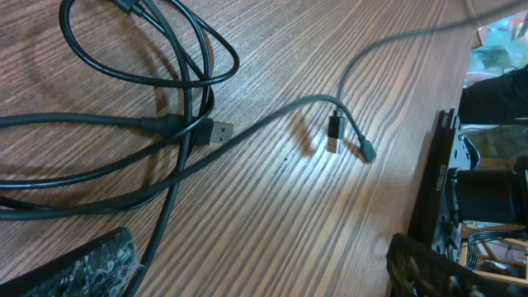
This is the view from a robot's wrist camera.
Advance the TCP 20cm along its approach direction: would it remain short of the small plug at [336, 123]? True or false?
False.
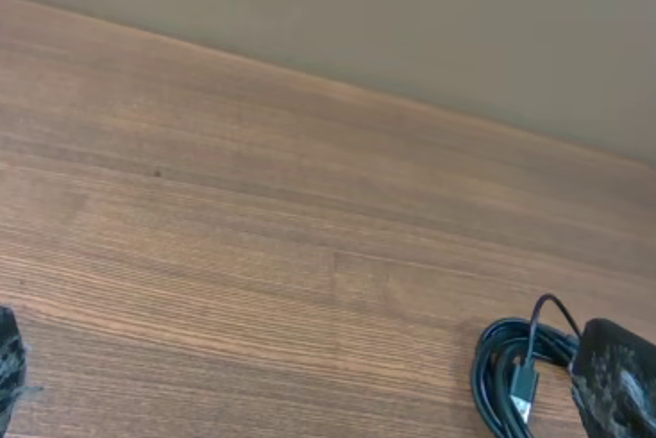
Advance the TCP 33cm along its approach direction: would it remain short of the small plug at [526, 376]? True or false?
False.
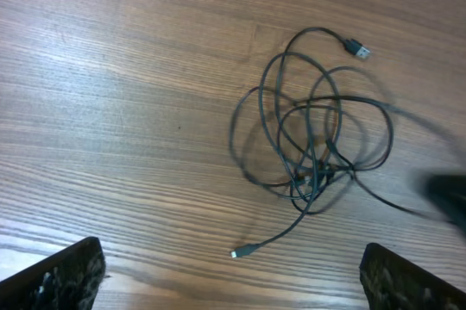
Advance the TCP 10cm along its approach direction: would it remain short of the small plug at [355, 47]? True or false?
True.
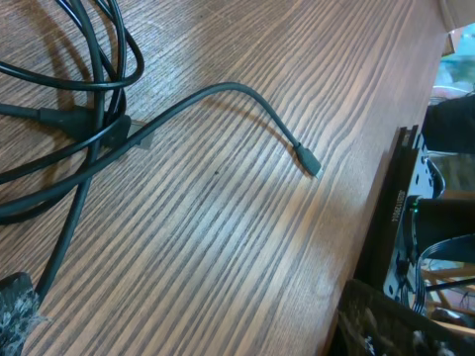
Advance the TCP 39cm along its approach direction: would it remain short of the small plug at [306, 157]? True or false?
False.
